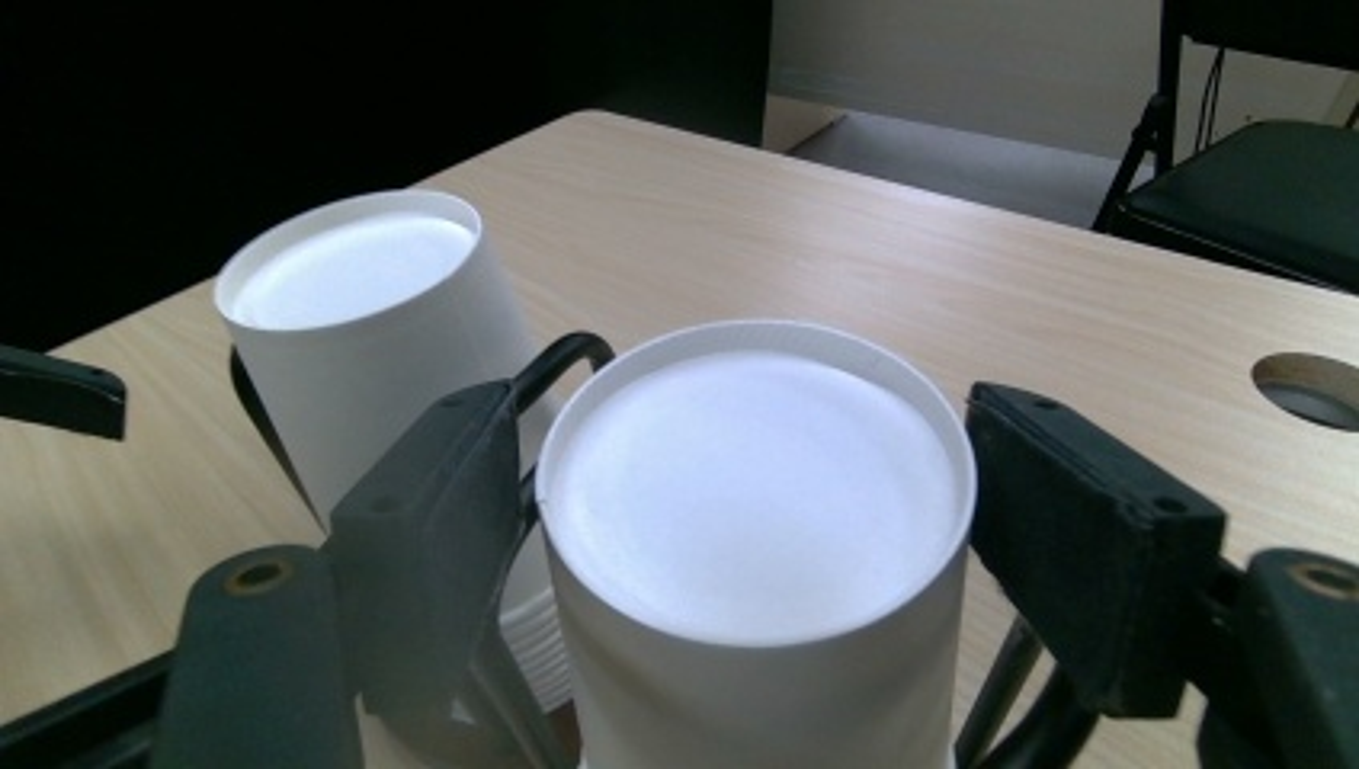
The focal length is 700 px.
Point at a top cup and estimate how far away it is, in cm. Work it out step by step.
Pixel: (758, 514)
Edges: (546, 544), (966, 544)
Span in pixels = 966 - 546 = 420 px
Actual span: about 4.6 cm
Distance = focal length * actual span / span in pixels = 700 * 4.6 / 420 = 7.7 cm
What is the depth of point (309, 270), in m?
0.14
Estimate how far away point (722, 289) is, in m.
0.39
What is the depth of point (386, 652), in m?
0.07
